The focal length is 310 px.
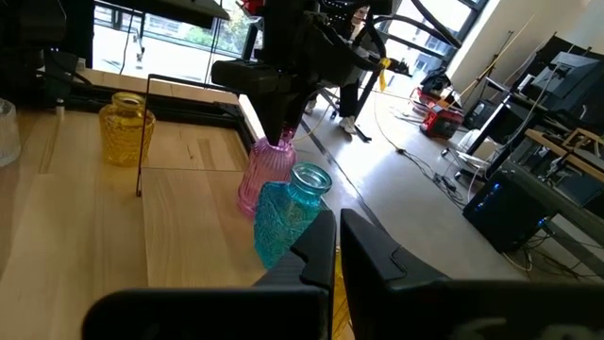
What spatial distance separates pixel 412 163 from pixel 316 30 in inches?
122.26

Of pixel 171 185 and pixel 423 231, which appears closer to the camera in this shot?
pixel 171 185

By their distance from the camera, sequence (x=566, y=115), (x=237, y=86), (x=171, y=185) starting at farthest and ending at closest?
(x=566, y=115) → (x=171, y=185) → (x=237, y=86)

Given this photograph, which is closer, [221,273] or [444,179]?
[221,273]

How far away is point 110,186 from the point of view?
1.407 feet

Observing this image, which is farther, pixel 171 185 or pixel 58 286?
pixel 171 185

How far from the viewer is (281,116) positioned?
34.1 cm

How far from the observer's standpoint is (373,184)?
2.541 m

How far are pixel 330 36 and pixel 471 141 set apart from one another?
400.9cm

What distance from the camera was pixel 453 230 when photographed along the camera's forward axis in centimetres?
240.9

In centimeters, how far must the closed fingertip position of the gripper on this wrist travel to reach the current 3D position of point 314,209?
21.4

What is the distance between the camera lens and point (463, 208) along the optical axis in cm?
278.5

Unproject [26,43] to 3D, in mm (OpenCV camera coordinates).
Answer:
(-405, -182, 437)

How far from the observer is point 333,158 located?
266.8 centimetres

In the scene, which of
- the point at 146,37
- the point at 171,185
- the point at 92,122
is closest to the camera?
the point at 171,185

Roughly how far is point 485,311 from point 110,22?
11.754 ft

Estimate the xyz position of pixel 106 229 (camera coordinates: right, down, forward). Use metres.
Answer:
(-0.248, 0.073, 0.373)

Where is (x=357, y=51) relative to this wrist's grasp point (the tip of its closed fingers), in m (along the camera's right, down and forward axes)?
(0.039, -0.139, 0.201)

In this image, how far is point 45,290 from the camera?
0.298 metres

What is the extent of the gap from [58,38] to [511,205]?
2807mm

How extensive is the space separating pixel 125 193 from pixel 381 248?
450mm

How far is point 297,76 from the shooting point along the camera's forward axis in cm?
33.2

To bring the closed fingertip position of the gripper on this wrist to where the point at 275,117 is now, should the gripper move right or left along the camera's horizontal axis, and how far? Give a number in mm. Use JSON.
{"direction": "left", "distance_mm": 47}

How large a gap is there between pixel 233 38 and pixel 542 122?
3137 millimetres

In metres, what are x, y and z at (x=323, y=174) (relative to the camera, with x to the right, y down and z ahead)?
(0.016, 0.004, 0.328)

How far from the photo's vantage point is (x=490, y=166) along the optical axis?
122.70 inches

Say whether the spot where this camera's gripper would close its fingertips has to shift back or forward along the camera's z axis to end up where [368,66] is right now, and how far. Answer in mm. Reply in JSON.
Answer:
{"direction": "forward", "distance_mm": 201}
